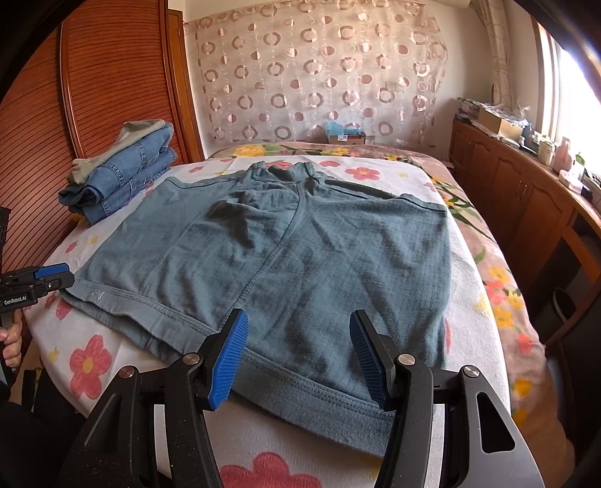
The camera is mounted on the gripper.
- measured depth of the surface at <207, 95>: 173 centimeters.
- the dark pocket slit at <356, 189> depth estimate: 33 centimeters.
- the teal pants at <270, 262> observed depth: 24 centimeters.
- measured depth of the surface at <134, 178>: 34 centimeters.
- nearest to cam (the surface at <390, 137>|the surface at <155, 390>): The surface at <155, 390>.
